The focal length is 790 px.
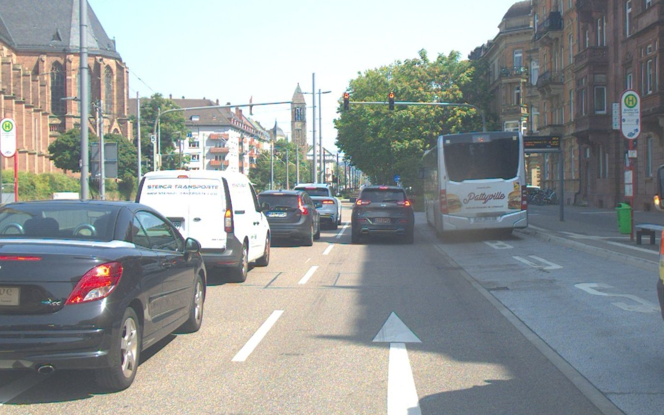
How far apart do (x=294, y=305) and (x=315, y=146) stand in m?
50.9

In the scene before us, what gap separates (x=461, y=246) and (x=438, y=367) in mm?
14444

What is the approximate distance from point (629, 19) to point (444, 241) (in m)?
24.4

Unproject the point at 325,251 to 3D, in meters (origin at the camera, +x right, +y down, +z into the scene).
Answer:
(-0.16, 1.05, 19.80)

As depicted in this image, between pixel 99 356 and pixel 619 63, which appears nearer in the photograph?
pixel 99 356

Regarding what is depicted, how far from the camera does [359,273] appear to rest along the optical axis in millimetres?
14657

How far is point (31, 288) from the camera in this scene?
224 inches

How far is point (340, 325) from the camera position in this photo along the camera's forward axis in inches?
357

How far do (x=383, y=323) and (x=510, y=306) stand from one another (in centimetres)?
225

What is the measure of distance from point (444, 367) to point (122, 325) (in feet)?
9.17

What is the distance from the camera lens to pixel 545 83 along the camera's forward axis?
180ft

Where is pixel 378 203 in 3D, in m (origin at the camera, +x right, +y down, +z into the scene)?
(1.33, -0.09, 22.31)

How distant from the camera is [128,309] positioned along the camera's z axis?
5914 mm

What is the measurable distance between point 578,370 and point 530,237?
642 inches

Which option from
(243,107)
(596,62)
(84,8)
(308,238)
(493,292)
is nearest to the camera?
(493,292)

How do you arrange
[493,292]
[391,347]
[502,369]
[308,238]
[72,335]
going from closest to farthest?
[72,335]
[502,369]
[391,347]
[493,292]
[308,238]

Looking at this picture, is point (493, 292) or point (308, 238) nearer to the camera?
point (493, 292)

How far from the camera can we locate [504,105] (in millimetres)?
76347

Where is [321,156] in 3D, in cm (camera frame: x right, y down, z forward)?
(-95, -443, 7101)

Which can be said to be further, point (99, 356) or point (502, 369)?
point (502, 369)

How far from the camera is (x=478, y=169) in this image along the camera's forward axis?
22.4 metres

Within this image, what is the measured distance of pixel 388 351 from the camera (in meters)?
7.57

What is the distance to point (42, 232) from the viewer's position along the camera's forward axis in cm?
586
